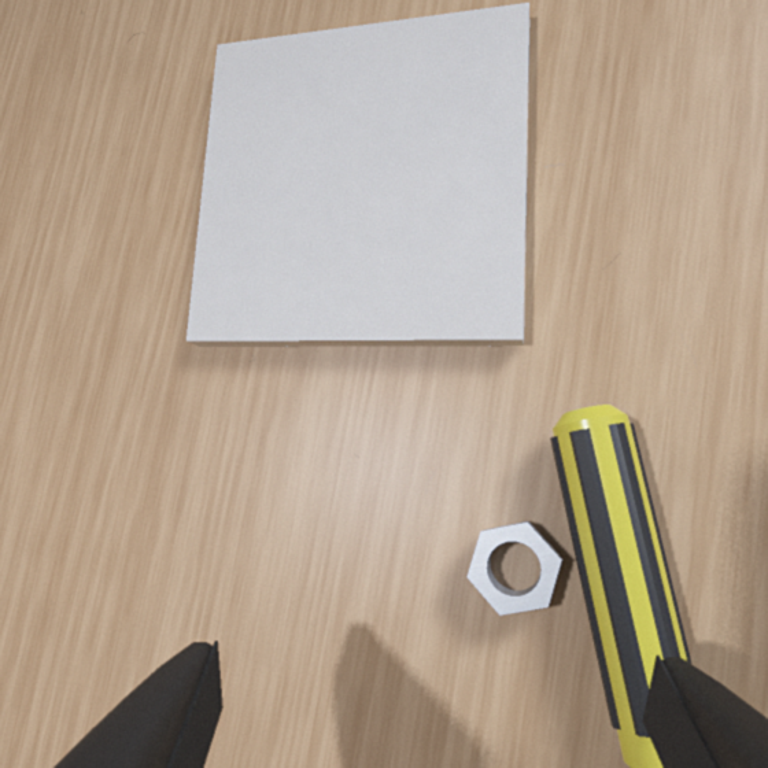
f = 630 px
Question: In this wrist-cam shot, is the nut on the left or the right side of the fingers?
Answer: right

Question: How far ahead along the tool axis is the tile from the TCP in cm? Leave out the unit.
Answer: 9

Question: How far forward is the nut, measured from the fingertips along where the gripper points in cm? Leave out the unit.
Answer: 3

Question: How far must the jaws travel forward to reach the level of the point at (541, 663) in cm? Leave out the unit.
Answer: 3

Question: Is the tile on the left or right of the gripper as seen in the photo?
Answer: left

